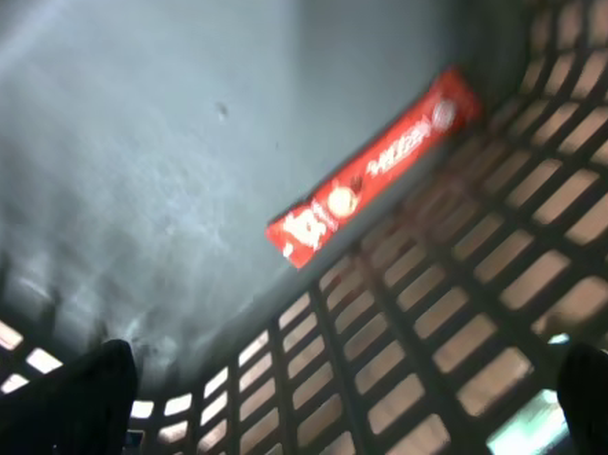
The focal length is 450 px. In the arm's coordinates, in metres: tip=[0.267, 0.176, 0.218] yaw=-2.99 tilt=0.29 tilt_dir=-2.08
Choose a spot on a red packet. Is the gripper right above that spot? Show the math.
Red packet: pixel (300, 232)
Going straight down, the gripper lands at: (287, 191)
Offset right in the image ~ 0.008 m
Offset up in the image ~ -0.027 m
Image right, in the arm's axes = (cos(yaw), sin(yaw)) = (cos(-2.99), sin(-2.99)) = (-0.989, -0.151)
Image up, in the arm's axes = (-sin(yaw), cos(yaw)) = (0.151, -0.989)
Move = offset right * image right + offset up * image up = 0.008 * (-0.989, -0.151) + (-0.027) * (0.151, -0.989) = (-0.012, 0.025) m
New position = tip + move = (0.267, 0.176) + (-0.012, 0.025) = (0.255, 0.201) m
Distance to move = sqrt((-0.012)**2 + 0.025**2) = 0.028 m
Lined up (within 0.02 m)? 0.028 >= 0.02, so no
